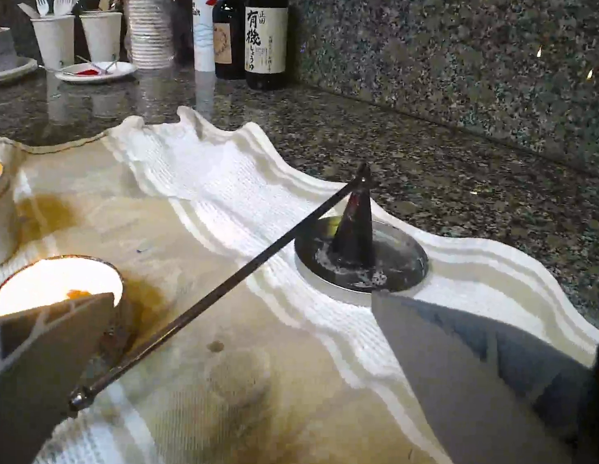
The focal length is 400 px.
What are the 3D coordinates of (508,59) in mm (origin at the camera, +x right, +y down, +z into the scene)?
(244, -193, 441)

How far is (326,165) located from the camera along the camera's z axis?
0.398 m

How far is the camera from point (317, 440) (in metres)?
0.157

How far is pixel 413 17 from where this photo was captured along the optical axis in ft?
1.633

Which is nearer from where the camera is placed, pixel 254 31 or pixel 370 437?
pixel 370 437

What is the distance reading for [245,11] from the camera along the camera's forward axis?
0.635 m

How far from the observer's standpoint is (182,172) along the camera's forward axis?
0.350 metres

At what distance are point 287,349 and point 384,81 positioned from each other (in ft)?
1.573

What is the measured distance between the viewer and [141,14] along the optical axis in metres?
0.696

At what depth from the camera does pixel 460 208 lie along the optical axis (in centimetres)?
34.2

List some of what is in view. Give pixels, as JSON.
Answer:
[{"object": "handle", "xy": [208, 298]}]

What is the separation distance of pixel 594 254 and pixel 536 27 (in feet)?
0.862

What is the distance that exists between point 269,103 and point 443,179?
0.292 meters

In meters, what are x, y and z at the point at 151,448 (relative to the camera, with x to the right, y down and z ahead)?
(-0.053, 0.082, 0.142)

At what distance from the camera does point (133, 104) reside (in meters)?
0.536

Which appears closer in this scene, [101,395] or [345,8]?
[101,395]

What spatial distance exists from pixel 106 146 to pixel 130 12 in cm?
48.3
